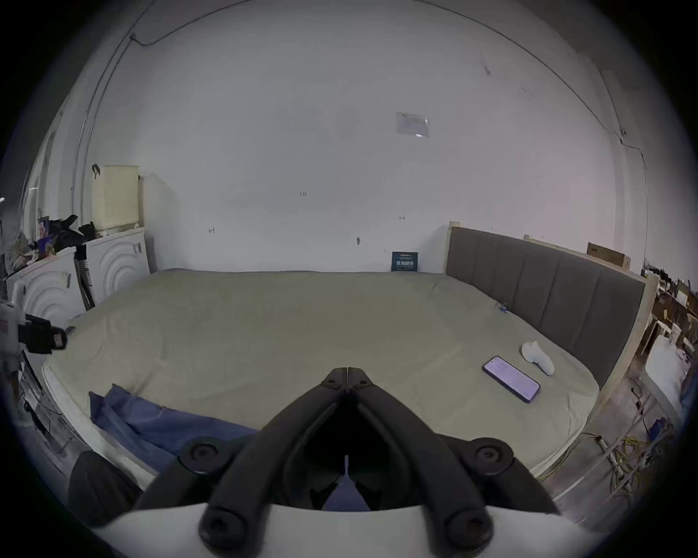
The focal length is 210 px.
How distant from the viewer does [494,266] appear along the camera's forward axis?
768 mm

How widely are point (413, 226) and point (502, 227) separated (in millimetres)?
774

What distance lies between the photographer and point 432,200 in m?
1.190

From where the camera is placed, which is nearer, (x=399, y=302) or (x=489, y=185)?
(x=399, y=302)

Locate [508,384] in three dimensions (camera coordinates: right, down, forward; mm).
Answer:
(379, 250, 353)

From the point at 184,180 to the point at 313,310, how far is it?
134.0 centimetres

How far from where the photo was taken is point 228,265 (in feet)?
4.028

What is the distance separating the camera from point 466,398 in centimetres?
34.7

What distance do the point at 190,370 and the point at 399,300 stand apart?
0.750 metres

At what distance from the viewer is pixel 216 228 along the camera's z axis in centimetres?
115.6

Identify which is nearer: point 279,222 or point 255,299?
point 255,299

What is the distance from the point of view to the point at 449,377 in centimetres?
41.1

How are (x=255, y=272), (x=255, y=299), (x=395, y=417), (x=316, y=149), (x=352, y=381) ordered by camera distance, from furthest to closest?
(x=255, y=272) → (x=316, y=149) → (x=255, y=299) → (x=352, y=381) → (x=395, y=417)

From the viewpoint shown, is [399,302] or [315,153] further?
[315,153]

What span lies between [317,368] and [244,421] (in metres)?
0.208

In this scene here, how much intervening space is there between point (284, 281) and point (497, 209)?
60.77 inches

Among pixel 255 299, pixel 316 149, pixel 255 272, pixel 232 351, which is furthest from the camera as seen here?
pixel 255 272

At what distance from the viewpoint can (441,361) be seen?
466mm

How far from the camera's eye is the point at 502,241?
721 millimetres

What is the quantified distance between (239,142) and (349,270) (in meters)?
1.116

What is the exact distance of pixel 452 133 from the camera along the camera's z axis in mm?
1049

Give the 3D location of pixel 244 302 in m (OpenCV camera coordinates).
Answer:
(-0.419, 0.090, 0.756)

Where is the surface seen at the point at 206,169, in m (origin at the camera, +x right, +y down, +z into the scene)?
(-0.946, -0.734, 1.031)
